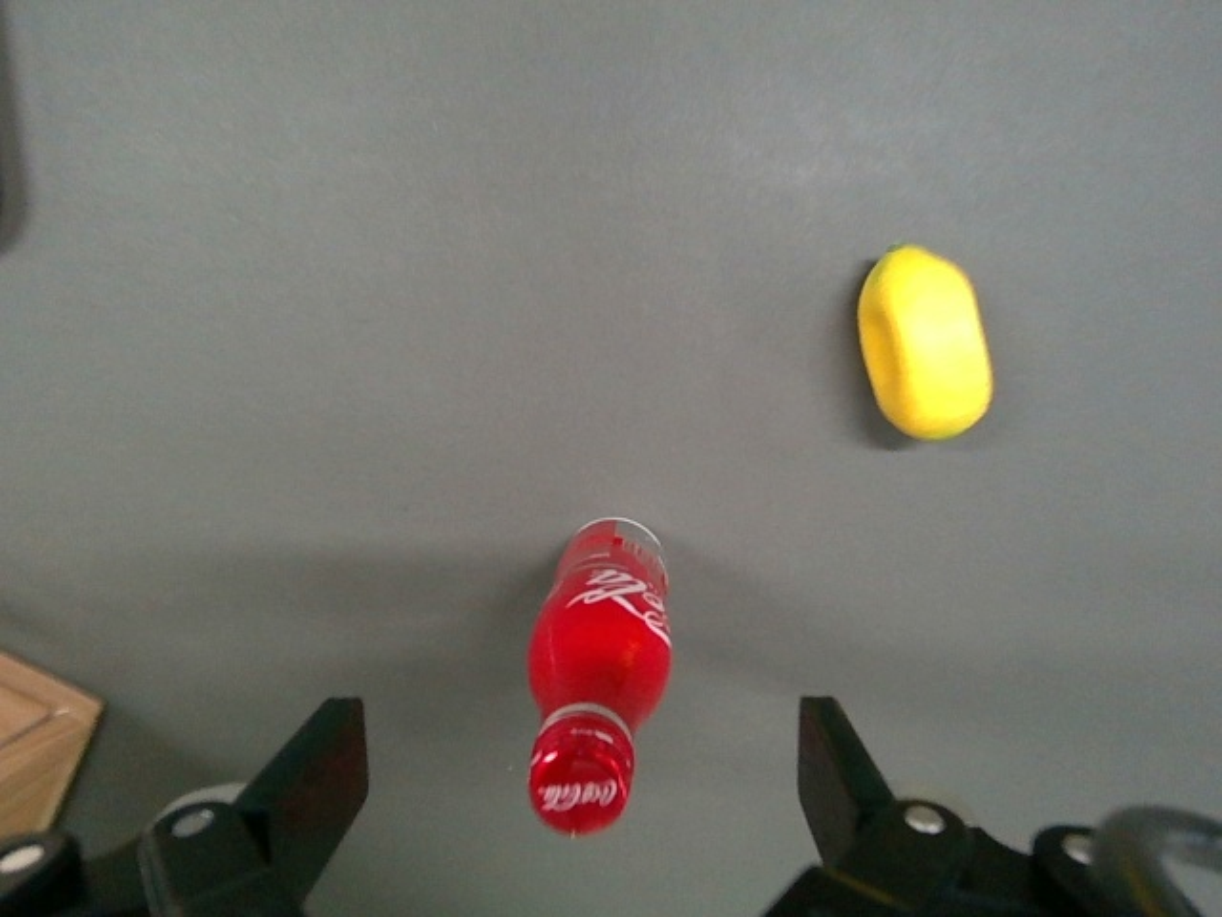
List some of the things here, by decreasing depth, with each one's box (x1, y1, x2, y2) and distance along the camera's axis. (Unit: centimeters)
brown wooden box: [0, 651, 103, 839], 36.0 cm
yellow mango: [857, 245, 993, 439], 30.3 cm
red coca-cola bottle: [529, 518, 670, 835], 21.5 cm

